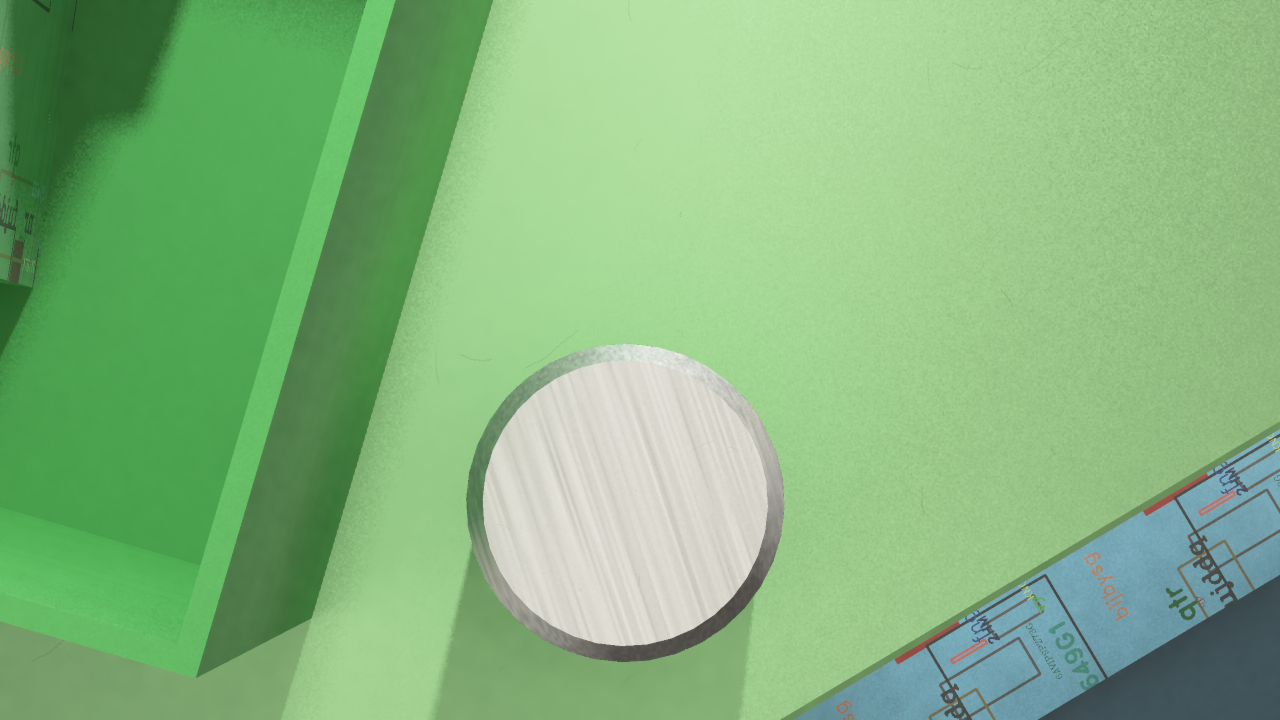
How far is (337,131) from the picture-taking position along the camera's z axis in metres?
0.610

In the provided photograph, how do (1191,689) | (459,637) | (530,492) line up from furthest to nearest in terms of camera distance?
(1191,689) → (459,637) → (530,492)

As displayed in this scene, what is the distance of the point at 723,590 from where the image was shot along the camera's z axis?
717 millimetres

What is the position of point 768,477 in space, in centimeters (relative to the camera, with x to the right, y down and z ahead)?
(3.0, 2.7, 71.9)

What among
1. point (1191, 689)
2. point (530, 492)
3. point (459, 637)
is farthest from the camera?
point (1191, 689)

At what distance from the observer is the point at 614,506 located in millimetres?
718

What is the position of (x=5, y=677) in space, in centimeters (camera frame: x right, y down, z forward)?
(-16.9, 8.4, 82.6)

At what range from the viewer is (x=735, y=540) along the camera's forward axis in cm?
71.7

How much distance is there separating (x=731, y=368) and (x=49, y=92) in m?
0.193

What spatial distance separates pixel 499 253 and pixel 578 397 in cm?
11.9

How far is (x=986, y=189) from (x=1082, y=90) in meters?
0.037

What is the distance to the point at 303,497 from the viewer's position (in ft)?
2.338

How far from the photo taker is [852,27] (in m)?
0.832

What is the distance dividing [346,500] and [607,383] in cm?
13.4

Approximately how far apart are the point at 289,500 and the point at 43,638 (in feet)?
0.555

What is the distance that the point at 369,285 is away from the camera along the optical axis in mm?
723

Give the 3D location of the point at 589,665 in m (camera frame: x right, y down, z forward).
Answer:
(-0.013, 0.081, 0.826)

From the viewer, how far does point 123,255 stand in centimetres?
82.6

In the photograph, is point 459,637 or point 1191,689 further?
point 1191,689

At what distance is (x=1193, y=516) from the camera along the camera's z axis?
5.815 ft

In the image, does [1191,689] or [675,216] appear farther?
[1191,689]

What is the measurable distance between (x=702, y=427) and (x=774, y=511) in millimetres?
26
